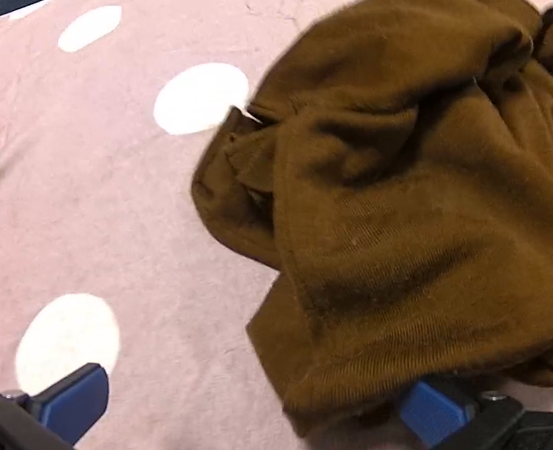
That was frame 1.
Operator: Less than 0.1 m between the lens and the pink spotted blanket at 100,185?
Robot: no
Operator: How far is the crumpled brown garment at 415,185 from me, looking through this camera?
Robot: roughly 0.207 m
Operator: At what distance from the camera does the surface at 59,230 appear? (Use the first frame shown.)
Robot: roughly 0.279 m
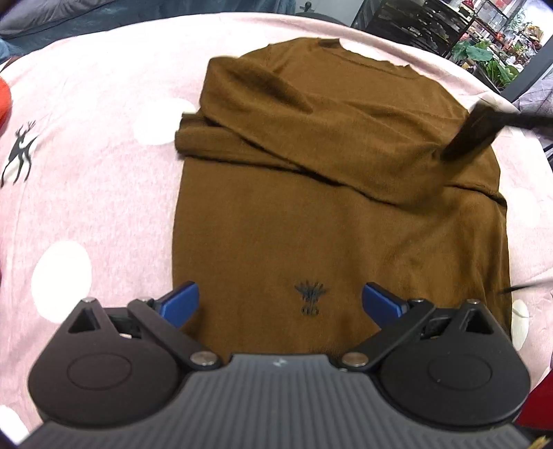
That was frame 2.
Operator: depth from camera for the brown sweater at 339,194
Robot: roughly 0.224 m
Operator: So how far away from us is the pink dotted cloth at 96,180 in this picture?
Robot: roughly 0.201 m
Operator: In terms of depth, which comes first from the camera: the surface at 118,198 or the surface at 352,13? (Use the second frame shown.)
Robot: the surface at 118,198
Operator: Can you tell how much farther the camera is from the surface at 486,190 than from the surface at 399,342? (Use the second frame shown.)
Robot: roughly 0.194 m
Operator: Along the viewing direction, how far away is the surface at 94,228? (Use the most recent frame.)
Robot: roughly 0.185 m
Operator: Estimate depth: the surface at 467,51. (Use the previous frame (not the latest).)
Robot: roughly 0.212 m
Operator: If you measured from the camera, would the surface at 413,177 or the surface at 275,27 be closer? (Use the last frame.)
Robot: the surface at 413,177
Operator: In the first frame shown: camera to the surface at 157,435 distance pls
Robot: roughly 0.200 m
